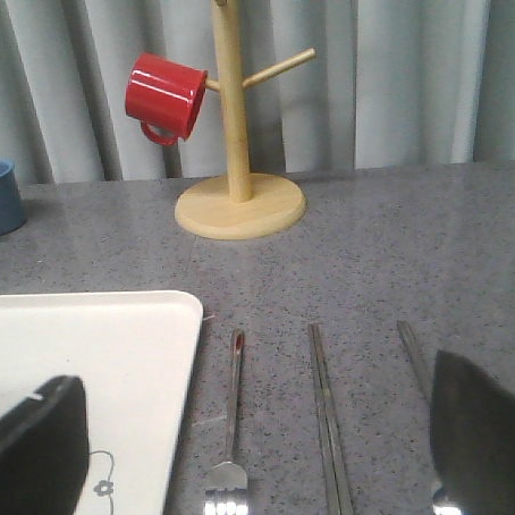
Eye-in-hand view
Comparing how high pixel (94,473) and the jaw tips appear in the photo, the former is lower.
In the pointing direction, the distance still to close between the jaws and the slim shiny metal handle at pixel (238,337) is 30 cm.
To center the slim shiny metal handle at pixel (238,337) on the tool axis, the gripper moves 2 cm left and 14 cm down.
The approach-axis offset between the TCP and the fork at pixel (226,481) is 17 cm.
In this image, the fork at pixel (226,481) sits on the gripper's left.
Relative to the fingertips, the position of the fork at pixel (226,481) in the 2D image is lower.
